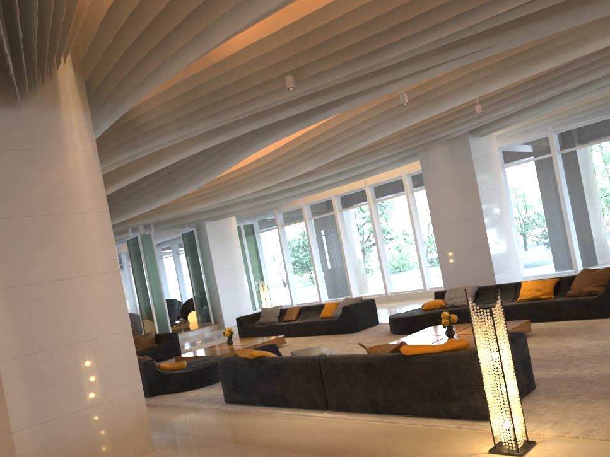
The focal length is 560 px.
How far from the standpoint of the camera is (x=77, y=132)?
18.9ft

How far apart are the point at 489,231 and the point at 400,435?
25.3 feet

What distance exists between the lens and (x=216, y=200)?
565 inches

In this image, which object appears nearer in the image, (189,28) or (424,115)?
(189,28)

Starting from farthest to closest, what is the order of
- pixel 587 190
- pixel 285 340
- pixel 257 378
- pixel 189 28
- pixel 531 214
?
pixel 531 214 > pixel 587 190 > pixel 285 340 > pixel 257 378 > pixel 189 28

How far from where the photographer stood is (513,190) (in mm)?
13687

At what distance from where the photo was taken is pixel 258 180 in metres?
13.1

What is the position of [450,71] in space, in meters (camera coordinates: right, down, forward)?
(2.07, -2.22, 8.00)

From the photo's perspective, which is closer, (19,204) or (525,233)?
(19,204)

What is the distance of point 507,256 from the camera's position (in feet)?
39.1

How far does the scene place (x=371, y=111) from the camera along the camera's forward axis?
926 cm

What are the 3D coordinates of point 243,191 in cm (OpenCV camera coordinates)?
(-148, -90, 1374)

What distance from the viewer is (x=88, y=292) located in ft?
18.2

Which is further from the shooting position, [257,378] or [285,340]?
[285,340]

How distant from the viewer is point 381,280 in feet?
55.1

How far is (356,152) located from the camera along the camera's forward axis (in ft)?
40.1

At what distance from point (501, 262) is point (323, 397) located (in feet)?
23.5

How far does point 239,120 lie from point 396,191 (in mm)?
9091

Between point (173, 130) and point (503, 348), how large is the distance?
5.15 m

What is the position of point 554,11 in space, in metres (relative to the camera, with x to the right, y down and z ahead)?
(2.52, -2.19, 5.68)

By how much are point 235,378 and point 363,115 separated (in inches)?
192

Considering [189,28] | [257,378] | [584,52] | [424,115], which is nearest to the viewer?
[189,28]

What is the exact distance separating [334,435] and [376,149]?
26.0ft
